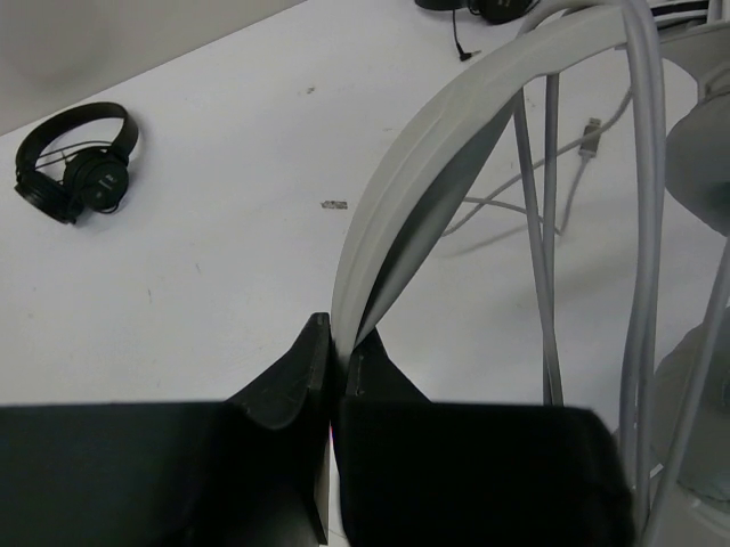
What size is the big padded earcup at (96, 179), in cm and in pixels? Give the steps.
Physical size ≈ 6.3 cm
Edge pixels: (82, 201), (112, 155)
Size in the image = √((112 − 82)² + (201 − 155)²) = 55 px
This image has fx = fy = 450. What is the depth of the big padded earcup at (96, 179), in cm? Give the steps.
Distance from the camera = focal length × physical size ÷ size in the image = 450 × 6.3 ÷ 55 = 51.5 cm
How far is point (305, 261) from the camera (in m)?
0.504
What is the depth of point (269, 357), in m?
0.478
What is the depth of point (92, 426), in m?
0.034
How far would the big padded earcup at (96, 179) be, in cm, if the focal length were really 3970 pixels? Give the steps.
Distance from the camera = focal length × physical size ÷ size in the image = 3970 × 6.3 ÷ 55 = 454.7 cm
